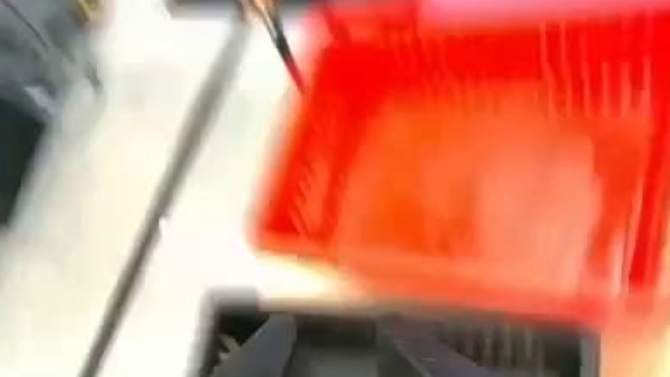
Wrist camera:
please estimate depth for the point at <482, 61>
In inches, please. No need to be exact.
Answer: 10 in.
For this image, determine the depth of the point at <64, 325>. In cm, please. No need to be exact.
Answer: 162 cm.
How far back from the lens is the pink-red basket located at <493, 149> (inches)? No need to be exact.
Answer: 10 in.
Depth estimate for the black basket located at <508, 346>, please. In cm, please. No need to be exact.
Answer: 18 cm.
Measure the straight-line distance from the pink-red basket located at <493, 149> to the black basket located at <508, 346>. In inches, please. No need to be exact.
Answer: 4 in.
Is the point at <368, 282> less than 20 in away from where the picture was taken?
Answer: Yes.
